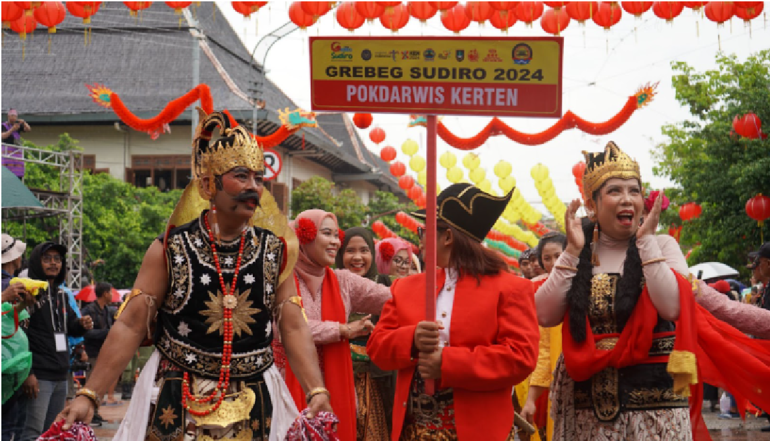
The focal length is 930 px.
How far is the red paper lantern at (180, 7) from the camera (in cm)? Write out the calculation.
Endpoints: (164, 2), (193, 2)
True span ~ 40.2 cm
Span in pixels = 193 - 164 = 29 px
Depth = focal length * true span / span in pixels = 930 * 40.2 / 29 = 1289.2 cm
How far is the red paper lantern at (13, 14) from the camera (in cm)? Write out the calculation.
Endpoints: (4, 1), (4, 28)
True span ~ 35.1 cm
Span in pixels = 28 - 1 = 27 px
Depth = focal length * true span / span in pixels = 930 * 35.1 / 27 = 1209.0 cm
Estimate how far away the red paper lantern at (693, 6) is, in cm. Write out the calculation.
Endpoints: (681, 2), (708, 2)
True span ~ 37.2 cm
Span in pixels = 708 - 681 = 27 px
Depth = focal length * true span / span in pixels = 930 * 37.2 / 27 = 1281.3 cm
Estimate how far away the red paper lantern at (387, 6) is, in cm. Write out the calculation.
Endpoints: (376, 3), (402, 2)
True span ~ 36.7 cm
Span in pixels = sqrt((402 - 376)**2 + (3 - 2)**2) = 26 px
Depth = focal length * true span / span in pixels = 930 * 36.7 / 26 = 1312.7 cm
